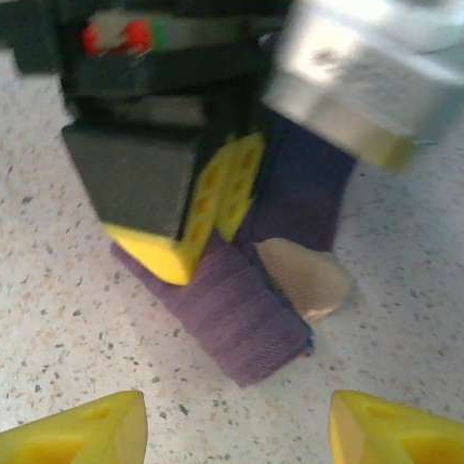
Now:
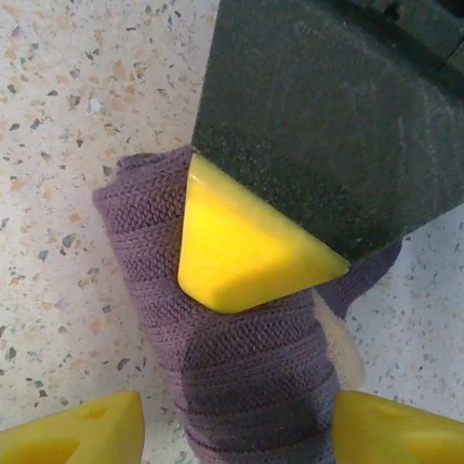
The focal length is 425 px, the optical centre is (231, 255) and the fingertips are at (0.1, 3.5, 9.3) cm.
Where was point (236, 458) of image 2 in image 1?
[230, 356]
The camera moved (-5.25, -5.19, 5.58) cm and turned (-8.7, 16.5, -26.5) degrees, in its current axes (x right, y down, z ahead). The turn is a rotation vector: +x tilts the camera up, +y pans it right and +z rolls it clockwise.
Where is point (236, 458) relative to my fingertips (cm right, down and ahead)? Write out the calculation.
Match in image 1: (230, 356)
Lens distortion: small
With the camera's turn undone = (230, 356) rotated by (8.7, -16.5, 26.5) degrees = (77, 255)
Parallax in y = 255 - 458 = -203 px
Pixels from centre = 255 - 255 = 0 px
Depth = (focal length × move down - pixels from centre × move ahead) / parallax = (425 × (-5.19) - 0 × 5.58) / (-203) = (-2205.75 - 0) / (-203) = -2205.75 / (-203) = 10.9 cm
Right of the camera = (x - centre x) × depth / focal length = (236 - 231) × 10.9 / 425 = 0.1 cm
Down from the camera = (y - centre y) × depth / focal length = (458 - 255) × 10.9 / 425 = 5.2 cm
From the fingertips = (right, down, depth) - fingertips = (0.1, 5.2, 10.9) - (0.1, 3.5, 9.3) = (0.0, 1.7, 1.6) cm
Is that point where the fingertips would close? no
